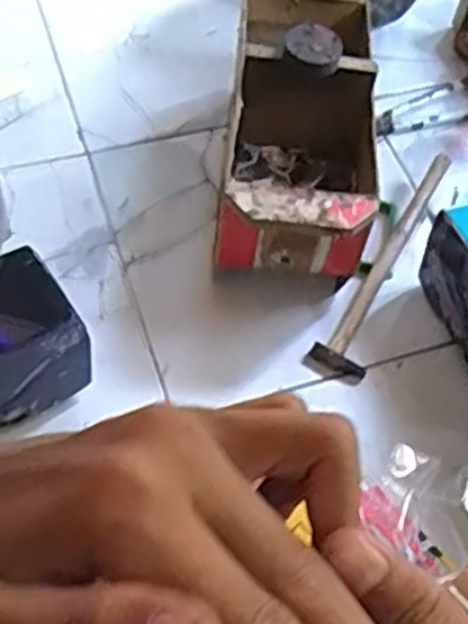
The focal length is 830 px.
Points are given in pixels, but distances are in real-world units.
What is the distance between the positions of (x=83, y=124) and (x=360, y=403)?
20.62 inches

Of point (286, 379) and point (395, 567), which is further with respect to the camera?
point (286, 379)

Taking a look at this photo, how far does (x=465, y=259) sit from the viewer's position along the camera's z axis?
0.893 metres

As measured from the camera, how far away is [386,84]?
116.0cm

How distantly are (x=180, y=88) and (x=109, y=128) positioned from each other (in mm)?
138

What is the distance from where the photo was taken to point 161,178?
1066 millimetres

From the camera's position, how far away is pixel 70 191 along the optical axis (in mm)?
1042

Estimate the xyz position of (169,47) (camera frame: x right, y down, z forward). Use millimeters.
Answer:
(-94, -386, 1209)

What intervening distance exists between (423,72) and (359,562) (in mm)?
1072

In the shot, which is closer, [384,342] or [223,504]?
[223,504]

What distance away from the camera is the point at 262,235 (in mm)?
893

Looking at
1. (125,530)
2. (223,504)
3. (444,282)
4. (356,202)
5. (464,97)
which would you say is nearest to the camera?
(125,530)

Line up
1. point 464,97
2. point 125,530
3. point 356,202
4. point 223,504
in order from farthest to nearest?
point 464,97 > point 356,202 > point 223,504 > point 125,530

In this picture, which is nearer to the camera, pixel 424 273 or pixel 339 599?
pixel 339 599

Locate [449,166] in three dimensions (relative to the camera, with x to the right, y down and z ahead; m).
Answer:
(0.282, -0.190, 1.066)

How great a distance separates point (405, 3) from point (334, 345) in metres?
0.549

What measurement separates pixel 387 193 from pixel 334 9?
9.38 inches

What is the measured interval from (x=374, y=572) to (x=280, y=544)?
0.088ft

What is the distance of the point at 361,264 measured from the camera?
0.984 meters

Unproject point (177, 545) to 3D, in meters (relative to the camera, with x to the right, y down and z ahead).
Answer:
(-0.013, 0.055, 0.198)

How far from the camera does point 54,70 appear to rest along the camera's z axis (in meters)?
1.150

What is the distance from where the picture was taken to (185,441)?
0.738ft

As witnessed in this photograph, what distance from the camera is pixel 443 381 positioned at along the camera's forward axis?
3.101 feet
